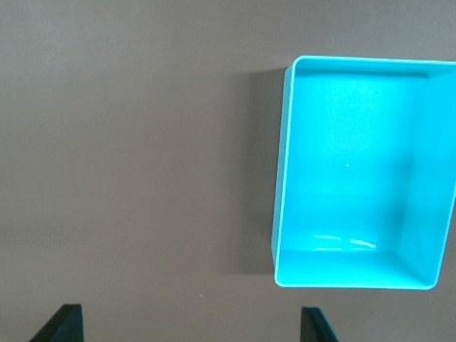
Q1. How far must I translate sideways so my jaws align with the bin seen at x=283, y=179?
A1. 10.1 cm right

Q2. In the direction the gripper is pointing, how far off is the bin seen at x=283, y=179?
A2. 34.8 cm

